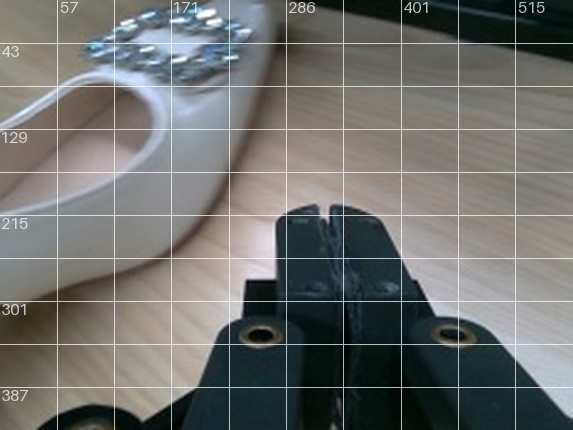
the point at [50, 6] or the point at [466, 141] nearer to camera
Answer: the point at [466, 141]
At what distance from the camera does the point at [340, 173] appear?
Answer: 18.8 cm
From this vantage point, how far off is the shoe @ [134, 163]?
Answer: 15.6 cm
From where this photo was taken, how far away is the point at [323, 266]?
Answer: 8.4 cm
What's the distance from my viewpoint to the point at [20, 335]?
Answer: 18.6 cm
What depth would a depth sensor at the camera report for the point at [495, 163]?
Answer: 17.4 cm
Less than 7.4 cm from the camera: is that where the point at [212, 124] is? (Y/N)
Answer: N
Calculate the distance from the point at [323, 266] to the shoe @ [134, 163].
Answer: 9.0 cm
